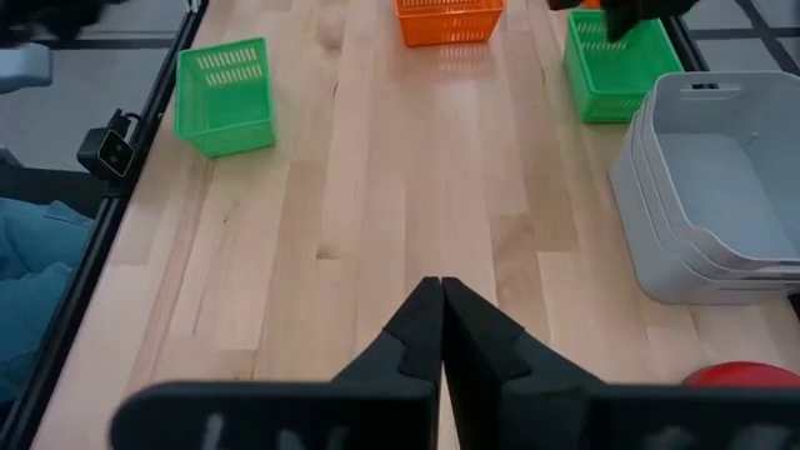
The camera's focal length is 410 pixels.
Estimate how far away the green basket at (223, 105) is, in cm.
51.5
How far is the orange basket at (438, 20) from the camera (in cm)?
59.6
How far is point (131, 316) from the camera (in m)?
0.41
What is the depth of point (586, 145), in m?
0.51
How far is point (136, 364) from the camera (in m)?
0.38
